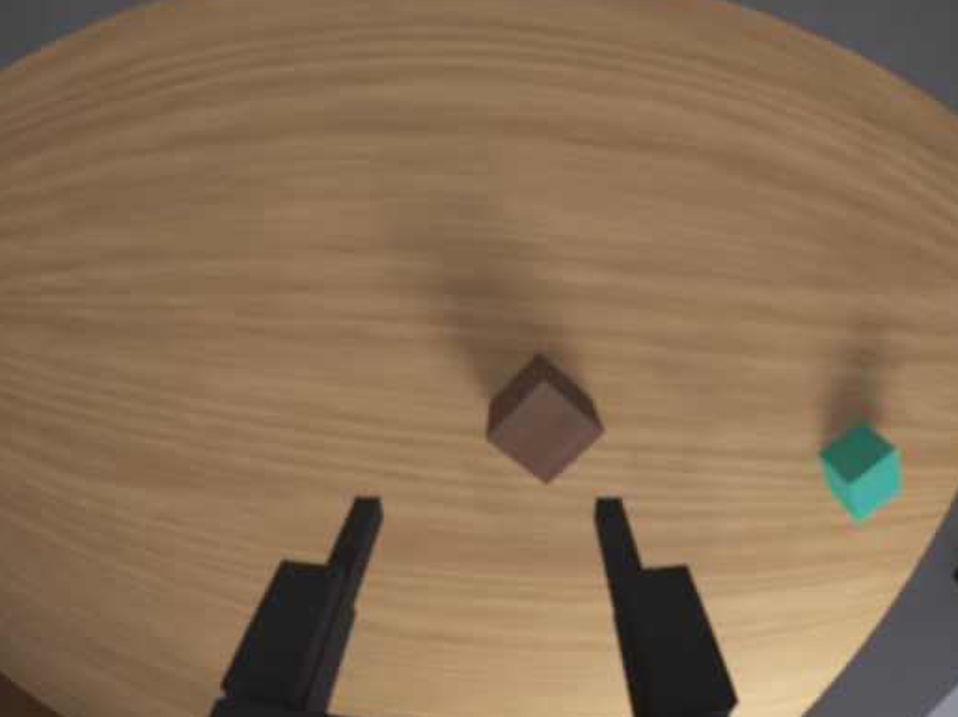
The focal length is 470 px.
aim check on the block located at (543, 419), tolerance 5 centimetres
yes
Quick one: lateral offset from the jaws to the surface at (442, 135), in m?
0.022 metres to the left
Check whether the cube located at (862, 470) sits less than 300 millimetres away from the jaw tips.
yes
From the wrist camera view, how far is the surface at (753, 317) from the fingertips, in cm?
16.7 centimetres
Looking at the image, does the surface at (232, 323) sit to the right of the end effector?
no
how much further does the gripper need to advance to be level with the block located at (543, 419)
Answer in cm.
4.7 centimetres
